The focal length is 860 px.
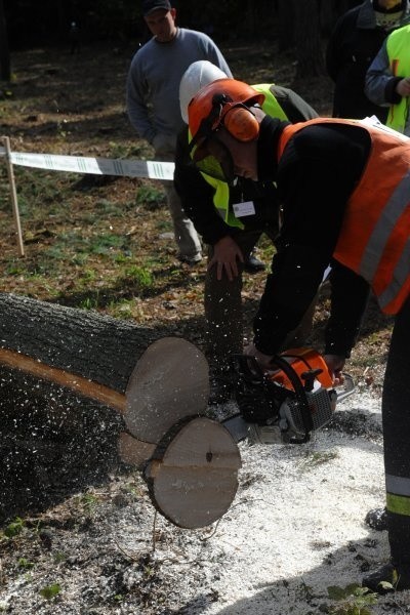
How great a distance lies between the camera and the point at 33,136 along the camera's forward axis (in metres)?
12.2

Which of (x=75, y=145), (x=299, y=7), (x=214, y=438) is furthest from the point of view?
(x=299, y=7)

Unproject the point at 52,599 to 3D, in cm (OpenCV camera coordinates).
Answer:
(-60, 115, 338)

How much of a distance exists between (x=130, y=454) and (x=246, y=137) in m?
1.36

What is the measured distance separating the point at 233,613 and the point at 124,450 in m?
0.75

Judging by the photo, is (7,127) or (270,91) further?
(7,127)

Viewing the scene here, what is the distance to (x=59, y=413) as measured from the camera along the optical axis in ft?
14.0

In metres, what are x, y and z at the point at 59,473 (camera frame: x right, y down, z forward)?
(-0.72, 0.83, 4.29)

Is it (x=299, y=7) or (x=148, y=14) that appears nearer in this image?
(x=148, y=14)

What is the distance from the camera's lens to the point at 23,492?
418 centimetres

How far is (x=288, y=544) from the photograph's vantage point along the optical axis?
356cm

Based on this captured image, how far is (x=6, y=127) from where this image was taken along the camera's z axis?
42.6ft

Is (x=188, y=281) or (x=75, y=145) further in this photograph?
(x=75, y=145)

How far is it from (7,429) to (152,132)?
3.07 metres

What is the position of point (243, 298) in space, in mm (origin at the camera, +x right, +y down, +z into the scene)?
(284, -64, 6352)

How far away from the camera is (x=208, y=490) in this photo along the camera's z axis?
332 centimetres

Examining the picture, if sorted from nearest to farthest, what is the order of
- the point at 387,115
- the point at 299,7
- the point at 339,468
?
the point at 339,468 → the point at 387,115 → the point at 299,7

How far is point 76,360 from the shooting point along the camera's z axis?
3949 millimetres

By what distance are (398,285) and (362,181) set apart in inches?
14.7

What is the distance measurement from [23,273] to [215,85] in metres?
4.45

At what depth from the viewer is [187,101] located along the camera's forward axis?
4.23 m

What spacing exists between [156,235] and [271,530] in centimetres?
462

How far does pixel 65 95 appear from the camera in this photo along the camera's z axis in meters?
15.6
